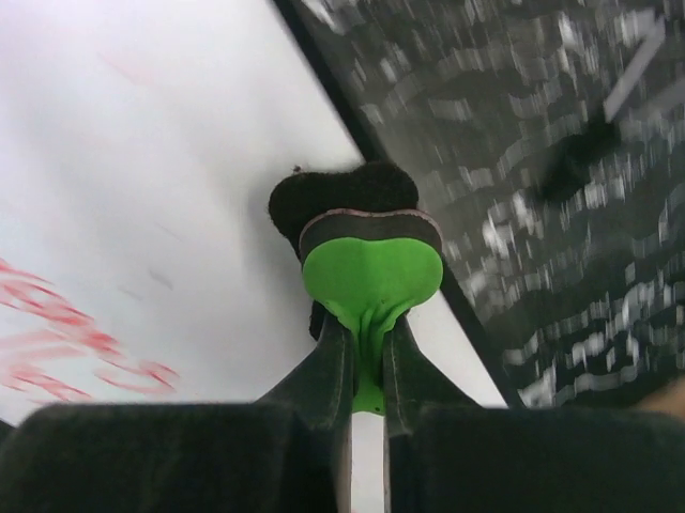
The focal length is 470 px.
the green eraser seen at [370, 274] observed depth = 0.112 meters
range the point at [600, 56] to the board seen at [126, 139] = 0.332 meters
3D distance between the green eraser seen at [370, 274] and the point at [95, 221] = 0.078 meters
spatial distance the point at [564, 471] to the point at [595, 248] = 0.354 meters
the point at [595, 248] camera distance = 0.336 meters
the point at [564, 471] z-depth = 0.030 meters
the board seen at [126, 139] depth (from camera) = 0.117 meters
